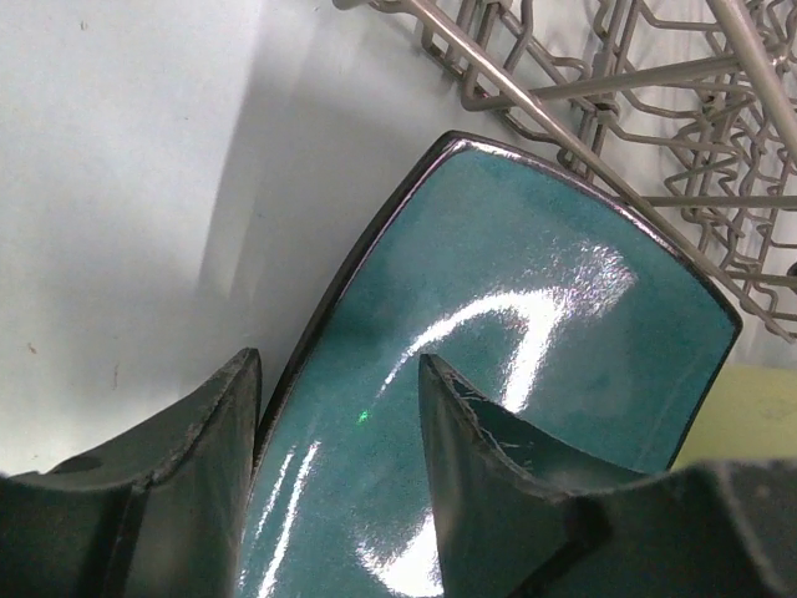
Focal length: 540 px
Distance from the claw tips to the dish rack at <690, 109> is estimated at 26.7 centimetres.
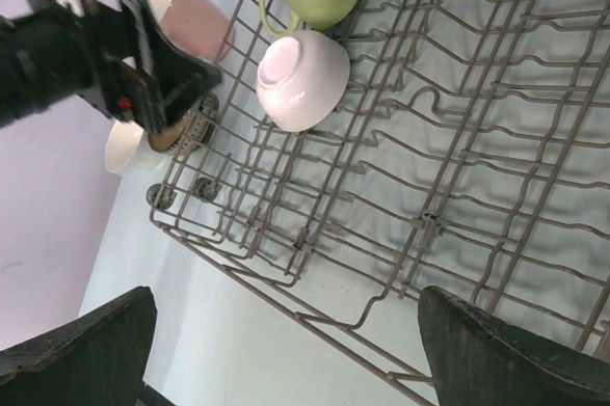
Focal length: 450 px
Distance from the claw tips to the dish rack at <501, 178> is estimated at 25.9 centimetres.
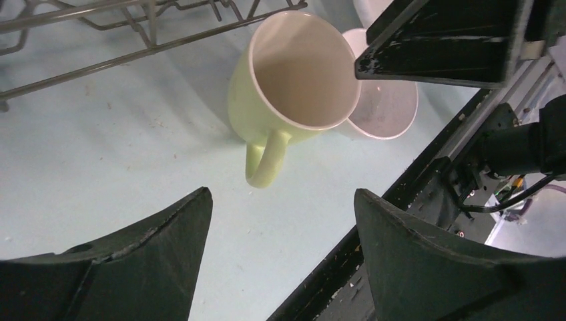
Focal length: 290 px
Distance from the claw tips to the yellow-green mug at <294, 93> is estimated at 11.8 centimetres.
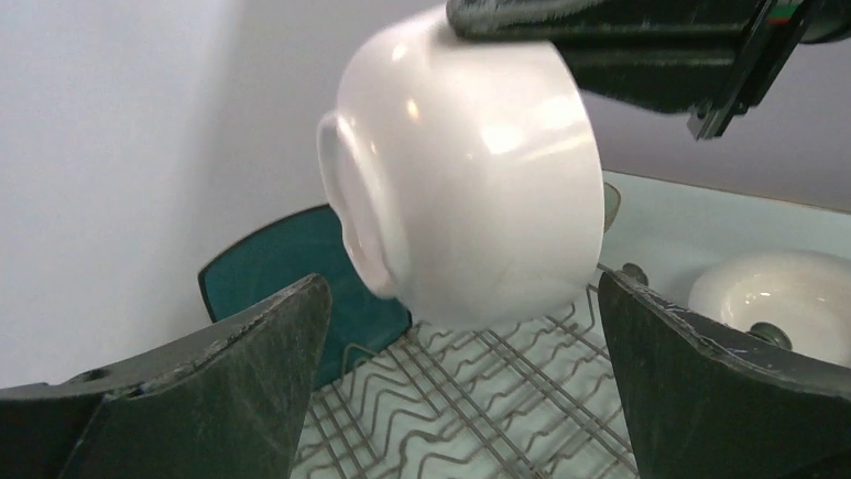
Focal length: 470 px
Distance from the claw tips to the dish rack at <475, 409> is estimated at 34.5 centimetres.
